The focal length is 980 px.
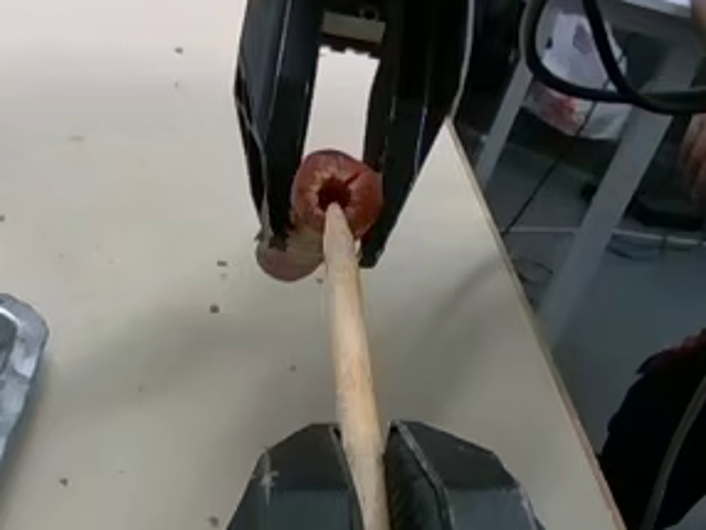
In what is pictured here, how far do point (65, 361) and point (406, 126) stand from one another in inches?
4.50

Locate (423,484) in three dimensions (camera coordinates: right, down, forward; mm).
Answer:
(6, 18, 80)

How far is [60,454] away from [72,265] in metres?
0.094

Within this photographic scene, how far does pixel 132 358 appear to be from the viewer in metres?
0.267

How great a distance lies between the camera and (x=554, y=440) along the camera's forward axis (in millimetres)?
287

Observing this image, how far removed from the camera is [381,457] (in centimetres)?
9.9

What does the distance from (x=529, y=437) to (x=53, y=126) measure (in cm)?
23.0

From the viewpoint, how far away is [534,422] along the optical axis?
0.292 m

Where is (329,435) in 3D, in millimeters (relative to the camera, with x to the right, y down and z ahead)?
(-2, 16, 90)

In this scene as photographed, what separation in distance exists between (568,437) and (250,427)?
0.324ft

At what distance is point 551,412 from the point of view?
11.84 inches

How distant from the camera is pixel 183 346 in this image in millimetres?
280

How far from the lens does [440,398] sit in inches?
11.49

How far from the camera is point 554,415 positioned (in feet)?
0.984
